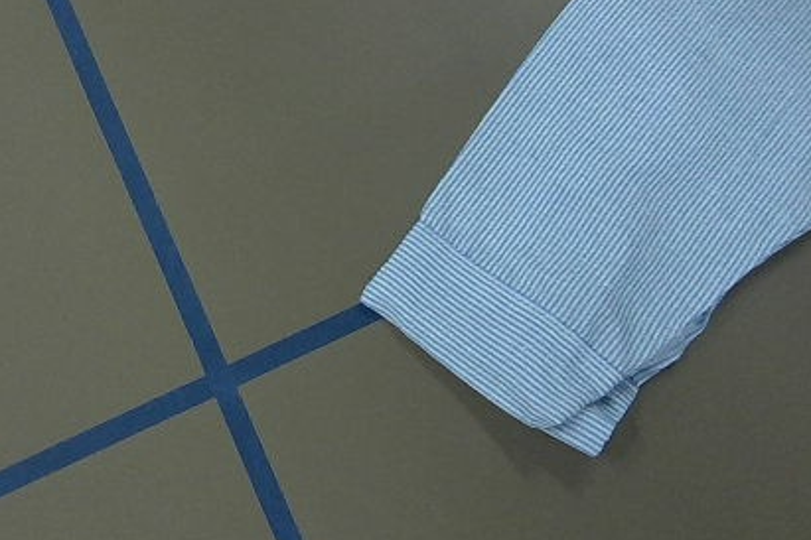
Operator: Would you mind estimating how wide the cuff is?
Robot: 0.044 meters
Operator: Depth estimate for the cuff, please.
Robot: 0.388 meters
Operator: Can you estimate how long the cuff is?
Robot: 0.114 meters
